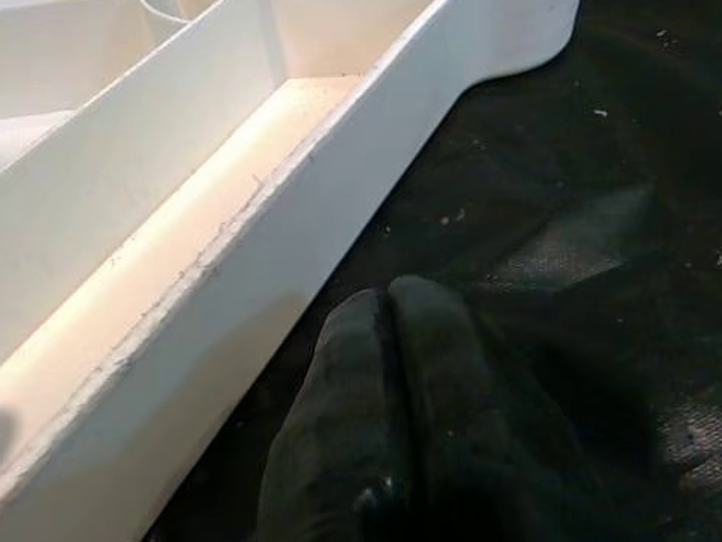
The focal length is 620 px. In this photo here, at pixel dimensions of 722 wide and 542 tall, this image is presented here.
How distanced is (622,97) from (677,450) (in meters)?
0.11

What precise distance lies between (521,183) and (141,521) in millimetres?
109

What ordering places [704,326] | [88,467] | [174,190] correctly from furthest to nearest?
[174,190] → [704,326] → [88,467]

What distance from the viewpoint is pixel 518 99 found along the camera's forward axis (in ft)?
0.58

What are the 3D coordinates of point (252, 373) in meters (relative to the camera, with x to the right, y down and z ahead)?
(-0.021, 0.019, 0.118)

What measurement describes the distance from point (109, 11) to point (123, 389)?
0.14 metres

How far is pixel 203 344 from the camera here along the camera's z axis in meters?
0.10

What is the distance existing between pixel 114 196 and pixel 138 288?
0.080 feet

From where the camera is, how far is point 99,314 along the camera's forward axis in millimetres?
140

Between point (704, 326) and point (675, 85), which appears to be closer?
point (704, 326)

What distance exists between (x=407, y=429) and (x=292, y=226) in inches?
2.20

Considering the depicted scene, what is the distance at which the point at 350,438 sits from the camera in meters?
0.06

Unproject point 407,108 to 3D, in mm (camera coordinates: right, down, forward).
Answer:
(11, -40, 148)

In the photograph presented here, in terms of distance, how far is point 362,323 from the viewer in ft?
0.27

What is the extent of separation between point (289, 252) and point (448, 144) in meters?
0.07

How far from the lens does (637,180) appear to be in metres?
0.15

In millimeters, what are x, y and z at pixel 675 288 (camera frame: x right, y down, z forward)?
(64, 3, 126)

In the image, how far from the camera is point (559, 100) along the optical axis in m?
0.17

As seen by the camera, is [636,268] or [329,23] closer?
[636,268]

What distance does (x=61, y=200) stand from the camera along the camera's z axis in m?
0.14

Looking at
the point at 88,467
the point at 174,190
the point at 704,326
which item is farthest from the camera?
the point at 174,190

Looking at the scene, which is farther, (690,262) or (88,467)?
(690,262)

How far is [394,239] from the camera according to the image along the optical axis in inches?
5.69
